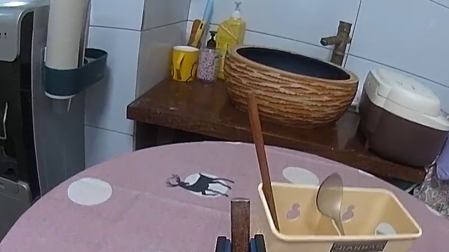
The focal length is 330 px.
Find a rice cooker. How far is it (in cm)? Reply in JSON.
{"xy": [401, 118], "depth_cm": 68.8}
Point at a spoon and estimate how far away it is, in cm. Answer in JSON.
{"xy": [329, 202], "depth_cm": 28.2}
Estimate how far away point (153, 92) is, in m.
0.899
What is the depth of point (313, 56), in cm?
111.5
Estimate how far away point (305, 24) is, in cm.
106.6
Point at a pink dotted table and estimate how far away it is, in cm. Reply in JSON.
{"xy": [111, 231], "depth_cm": 40.2}
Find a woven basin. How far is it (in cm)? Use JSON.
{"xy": [290, 85], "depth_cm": 74.6}
